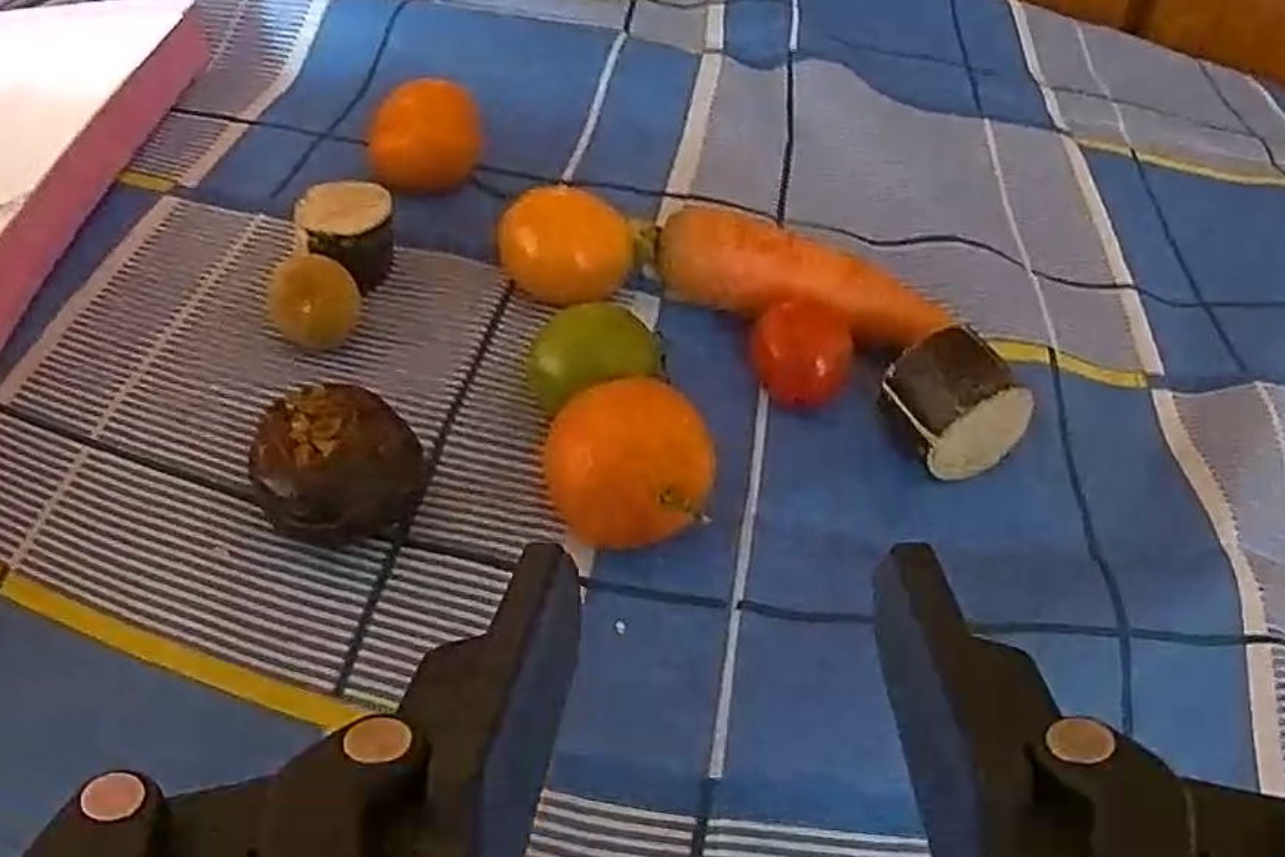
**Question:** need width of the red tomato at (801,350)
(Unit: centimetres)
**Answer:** roughly 2.8 centimetres

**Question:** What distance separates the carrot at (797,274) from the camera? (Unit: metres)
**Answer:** 0.260 metres or so.

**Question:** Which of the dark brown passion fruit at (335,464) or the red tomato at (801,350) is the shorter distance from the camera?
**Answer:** The dark brown passion fruit, by the look of it.

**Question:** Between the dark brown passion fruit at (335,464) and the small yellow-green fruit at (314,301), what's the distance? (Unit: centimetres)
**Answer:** Around 6.0 centimetres, point to point.

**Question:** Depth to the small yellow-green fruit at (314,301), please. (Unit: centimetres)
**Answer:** Around 22.6 centimetres.

